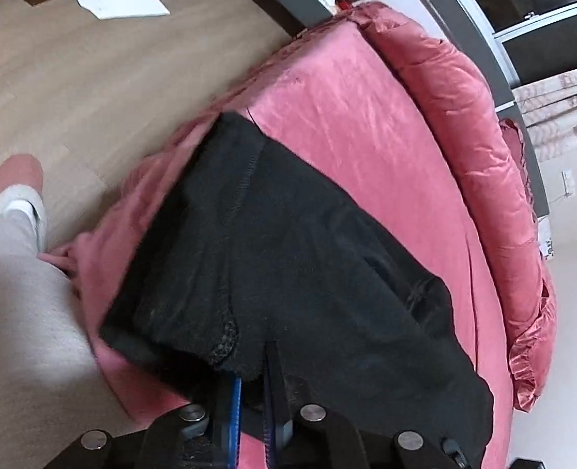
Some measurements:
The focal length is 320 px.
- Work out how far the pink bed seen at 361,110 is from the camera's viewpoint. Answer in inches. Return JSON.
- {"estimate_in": 17.9}
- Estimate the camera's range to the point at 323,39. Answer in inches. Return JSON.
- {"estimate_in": 21.4}
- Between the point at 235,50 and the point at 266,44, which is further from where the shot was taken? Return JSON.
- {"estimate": "point at 266,44"}
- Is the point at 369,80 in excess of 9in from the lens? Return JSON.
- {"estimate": true}
